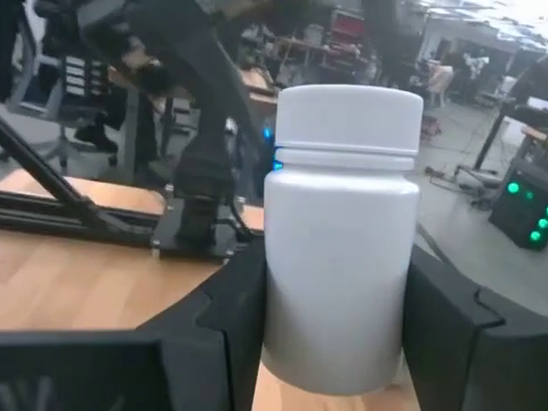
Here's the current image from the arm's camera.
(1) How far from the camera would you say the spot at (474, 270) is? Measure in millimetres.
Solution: The camera is 2273 millimetres from the spot at (474, 270).
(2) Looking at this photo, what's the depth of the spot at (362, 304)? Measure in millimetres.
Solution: About 83 millimetres.
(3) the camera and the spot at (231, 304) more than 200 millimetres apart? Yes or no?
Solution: No
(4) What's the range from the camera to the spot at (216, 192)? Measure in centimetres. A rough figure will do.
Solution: Roughly 53 centimetres from the viewpoint.
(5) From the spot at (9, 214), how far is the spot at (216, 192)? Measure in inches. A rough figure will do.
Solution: About 11 inches.
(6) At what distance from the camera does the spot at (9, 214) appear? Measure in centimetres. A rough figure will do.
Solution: Roughly 53 centimetres.
